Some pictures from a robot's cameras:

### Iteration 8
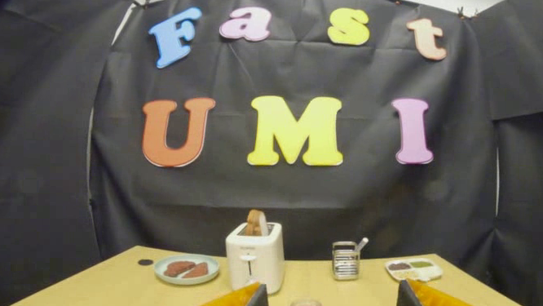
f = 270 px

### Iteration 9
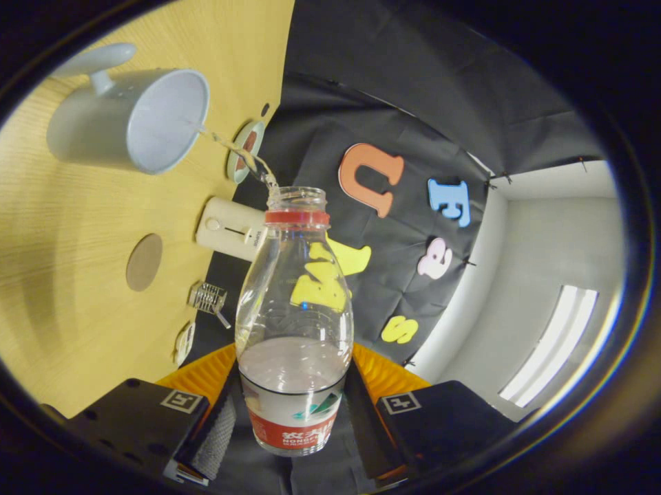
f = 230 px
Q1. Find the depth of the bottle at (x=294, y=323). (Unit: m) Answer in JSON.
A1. {"answer_m": 0.088}

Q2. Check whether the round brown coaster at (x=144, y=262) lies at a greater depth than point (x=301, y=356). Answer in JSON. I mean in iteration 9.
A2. {"answer": true}

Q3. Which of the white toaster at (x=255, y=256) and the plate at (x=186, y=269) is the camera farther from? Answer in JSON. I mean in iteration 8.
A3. {"answer": "plate"}

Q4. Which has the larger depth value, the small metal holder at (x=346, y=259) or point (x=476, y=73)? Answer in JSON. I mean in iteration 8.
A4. {"answer": "point (x=476, y=73)"}

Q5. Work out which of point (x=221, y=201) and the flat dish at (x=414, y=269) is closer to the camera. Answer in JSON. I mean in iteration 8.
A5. {"answer": "flat dish at (x=414, y=269)"}

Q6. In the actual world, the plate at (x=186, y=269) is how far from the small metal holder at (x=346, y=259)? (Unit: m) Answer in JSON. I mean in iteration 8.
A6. {"answer_m": 0.464}

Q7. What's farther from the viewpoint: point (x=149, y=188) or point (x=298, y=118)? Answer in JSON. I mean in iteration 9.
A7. {"answer": "point (x=298, y=118)"}

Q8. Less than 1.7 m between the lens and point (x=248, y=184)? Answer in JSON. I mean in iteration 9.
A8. {"answer": true}

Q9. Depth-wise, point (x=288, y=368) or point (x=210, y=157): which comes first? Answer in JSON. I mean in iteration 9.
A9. {"answer": "point (x=288, y=368)"}

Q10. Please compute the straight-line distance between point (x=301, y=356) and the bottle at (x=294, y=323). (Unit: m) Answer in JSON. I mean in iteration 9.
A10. {"answer_m": 0.018}

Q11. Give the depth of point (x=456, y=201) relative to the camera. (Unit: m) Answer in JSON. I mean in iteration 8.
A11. {"answer_m": 0.882}

